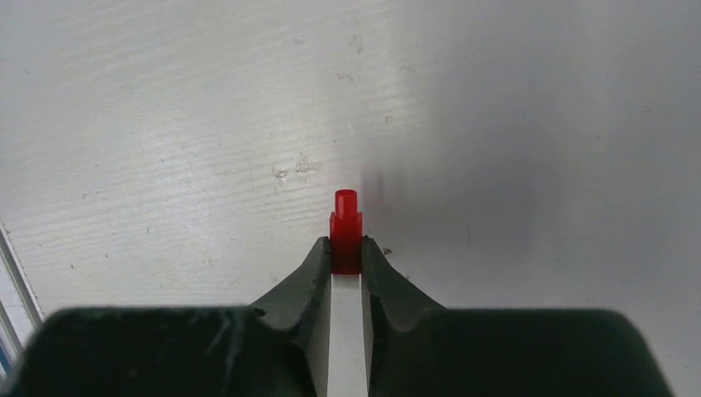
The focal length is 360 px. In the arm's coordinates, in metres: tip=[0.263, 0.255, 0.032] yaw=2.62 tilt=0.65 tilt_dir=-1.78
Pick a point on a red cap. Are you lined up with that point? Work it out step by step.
Red cap: at (345, 227)
Where the gripper would land, going straight down: (348, 244)
Gap right in the image: about 0.000 m
Gap up in the image: about 0.009 m
Image right, in the arm's axes = (cos(yaw), sin(yaw)) = (cos(2.62), sin(2.62)) = (-0.867, 0.498)
Image up, in the arm's axes = (-sin(yaw), cos(yaw)) = (-0.498, -0.867)
Move = gap right * image right + gap up * image up = 0.000 * (-0.867, 0.498) + 0.009 * (-0.498, -0.867) = (-0.004, -0.008) m
New position = tip + move = (0.263, 0.255) + (-0.004, -0.008) = (0.259, 0.247) m
Distance to move = sqrt((-0.004)^2 + (-0.008)^2) = 0.009 m
Lined up (within 0.02 m)? 0.009 < 0.02, so yes
